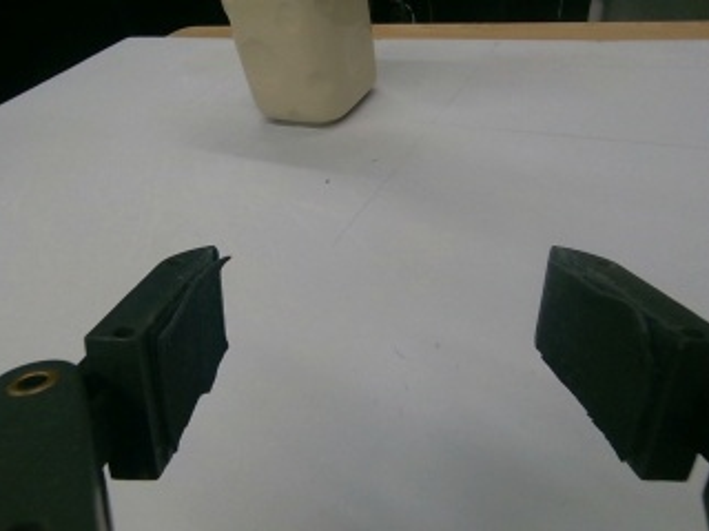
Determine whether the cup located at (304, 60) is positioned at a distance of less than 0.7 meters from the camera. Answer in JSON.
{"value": true}
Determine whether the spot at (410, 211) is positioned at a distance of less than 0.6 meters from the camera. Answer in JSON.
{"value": true}
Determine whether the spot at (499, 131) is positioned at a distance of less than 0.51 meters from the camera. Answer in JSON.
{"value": true}
